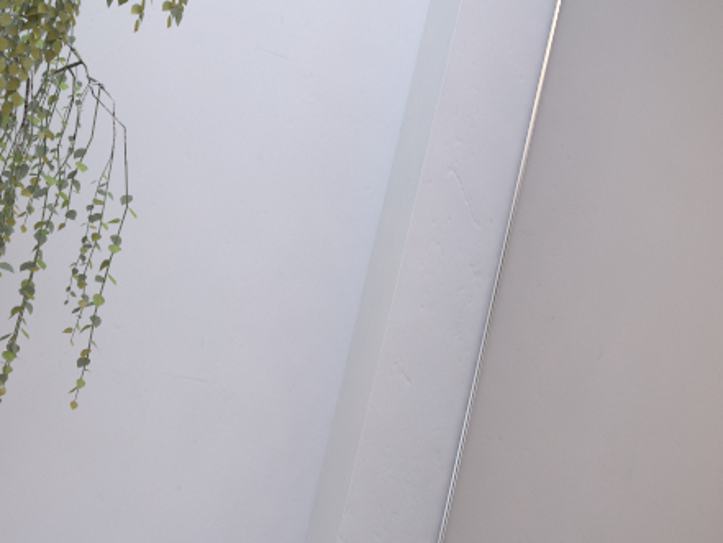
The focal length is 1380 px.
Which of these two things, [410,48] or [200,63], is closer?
[200,63]

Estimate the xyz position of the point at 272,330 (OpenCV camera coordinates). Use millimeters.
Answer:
(-220, 160, 3909)

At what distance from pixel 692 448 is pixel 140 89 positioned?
1678 mm

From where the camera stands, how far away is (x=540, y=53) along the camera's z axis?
4.09 m

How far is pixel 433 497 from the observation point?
3.88 meters

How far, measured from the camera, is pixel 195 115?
12.6 ft

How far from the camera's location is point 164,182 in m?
3.81

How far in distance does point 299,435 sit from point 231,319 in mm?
360

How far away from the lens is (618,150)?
363 centimetres

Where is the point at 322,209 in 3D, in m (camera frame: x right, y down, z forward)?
(-0.10, -0.17, 3.99)

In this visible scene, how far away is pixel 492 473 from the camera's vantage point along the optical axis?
3.73m

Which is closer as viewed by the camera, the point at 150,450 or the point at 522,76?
the point at 150,450

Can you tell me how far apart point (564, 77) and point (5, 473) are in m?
1.73

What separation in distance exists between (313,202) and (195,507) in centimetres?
86

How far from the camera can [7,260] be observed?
3.64m

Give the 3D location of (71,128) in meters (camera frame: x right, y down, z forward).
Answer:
(-0.66, -0.33, 3.72)

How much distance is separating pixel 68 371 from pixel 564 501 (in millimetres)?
1229

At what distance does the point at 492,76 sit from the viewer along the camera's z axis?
402 cm

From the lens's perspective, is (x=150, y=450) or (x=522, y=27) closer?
(x=150, y=450)

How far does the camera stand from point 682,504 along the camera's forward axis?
3.00m

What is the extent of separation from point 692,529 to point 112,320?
1565mm
